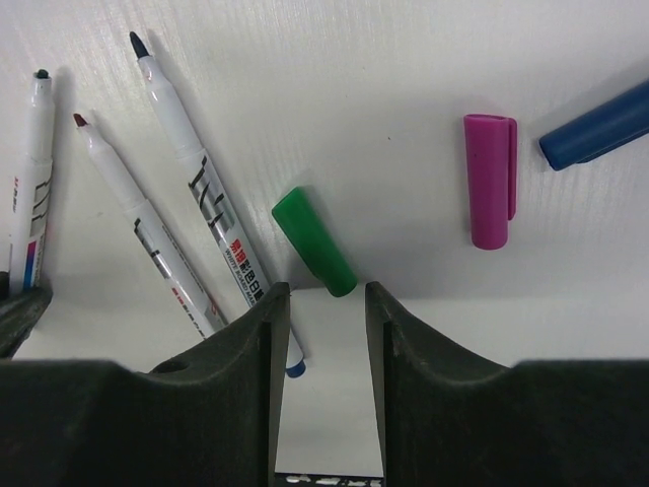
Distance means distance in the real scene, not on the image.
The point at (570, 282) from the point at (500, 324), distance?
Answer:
About 2.8 cm, straight-line.
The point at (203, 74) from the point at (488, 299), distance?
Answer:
About 12.0 cm, straight-line.
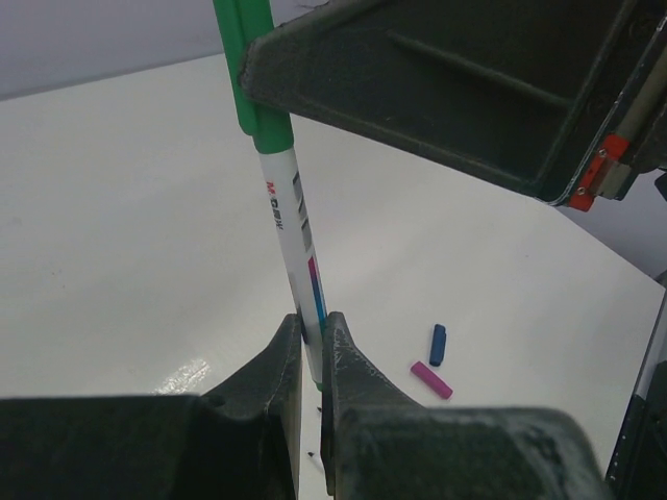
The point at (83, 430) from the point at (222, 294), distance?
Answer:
About 35.1 cm, straight-line.
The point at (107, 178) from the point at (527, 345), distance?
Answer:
About 47.6 cm, straight-line.
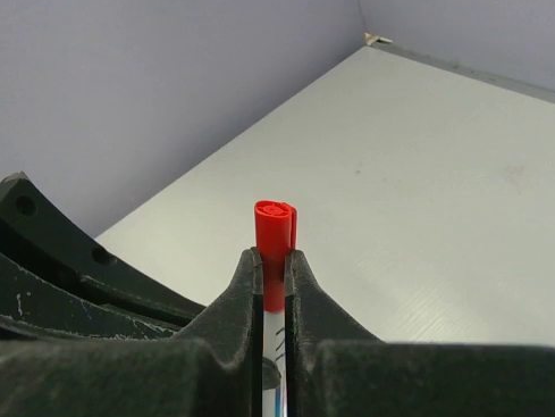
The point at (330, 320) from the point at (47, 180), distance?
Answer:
About 64.4 cm, straight-line.
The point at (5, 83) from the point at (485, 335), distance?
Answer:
About 60.3 cm, straight-line.
